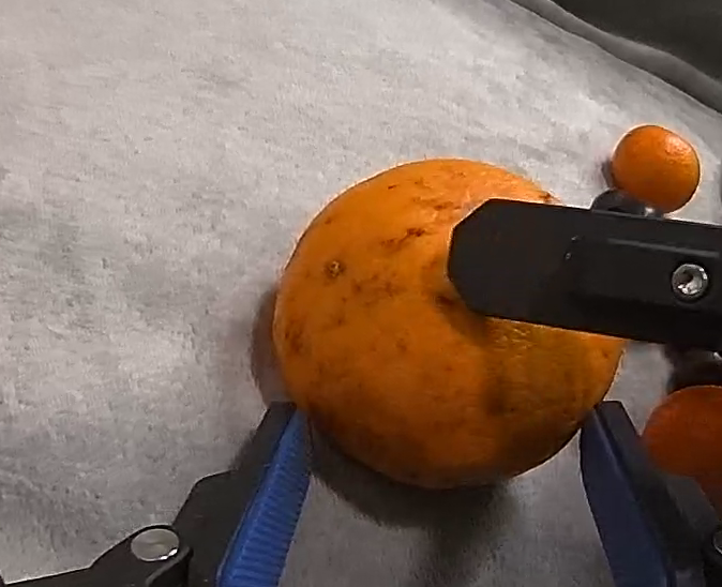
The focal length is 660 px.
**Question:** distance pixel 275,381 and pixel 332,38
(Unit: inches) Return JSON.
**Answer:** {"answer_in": 5.3}

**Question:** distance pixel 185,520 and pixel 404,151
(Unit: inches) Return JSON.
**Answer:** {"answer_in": 5.6}

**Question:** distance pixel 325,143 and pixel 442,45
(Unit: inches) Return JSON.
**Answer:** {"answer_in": 3.6}

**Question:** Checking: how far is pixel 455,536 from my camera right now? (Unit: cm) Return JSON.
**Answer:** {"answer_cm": 13.5}

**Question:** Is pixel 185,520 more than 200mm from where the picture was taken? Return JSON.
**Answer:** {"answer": false}

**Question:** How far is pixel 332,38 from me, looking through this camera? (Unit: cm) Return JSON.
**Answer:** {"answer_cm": 22.1}

